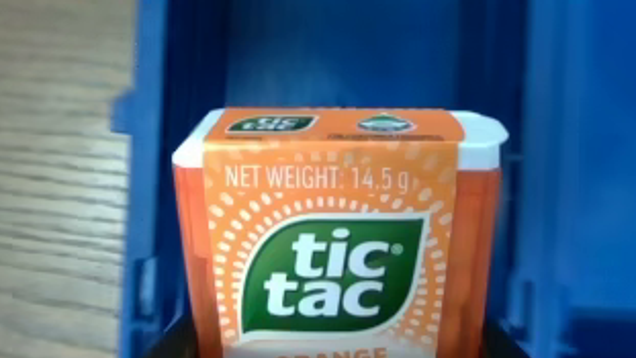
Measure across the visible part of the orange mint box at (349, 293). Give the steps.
Actual span ≈ 3.4 cm
Edge pixels: (191, 293), (483, 293)
Apparent span = 483 − 191 = 292 px
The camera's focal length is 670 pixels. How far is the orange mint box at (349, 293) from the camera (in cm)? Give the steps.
Depth = focal length × actual span / apparent span = 670 × 3.4 / 292 = 7.8 cm
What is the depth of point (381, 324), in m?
0.077
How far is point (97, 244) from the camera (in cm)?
23.6
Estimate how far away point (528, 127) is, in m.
0.151
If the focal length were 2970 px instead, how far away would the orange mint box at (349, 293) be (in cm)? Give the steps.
Depth = focal length × actual span / apparent span = 2970 × 3.4 / 292 = 34.6 cm
